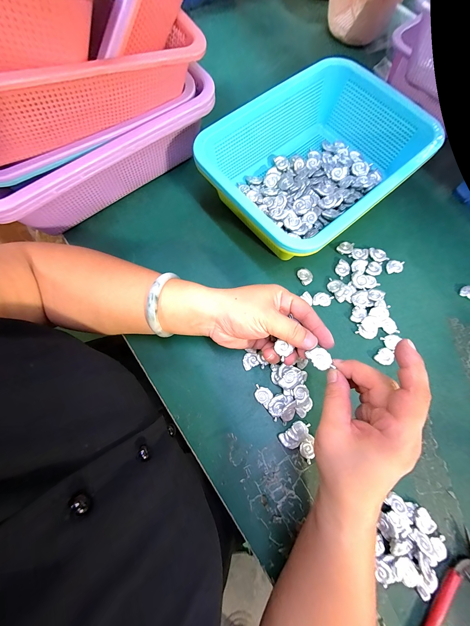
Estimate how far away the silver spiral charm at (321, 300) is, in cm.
30.6
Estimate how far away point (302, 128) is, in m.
0.28
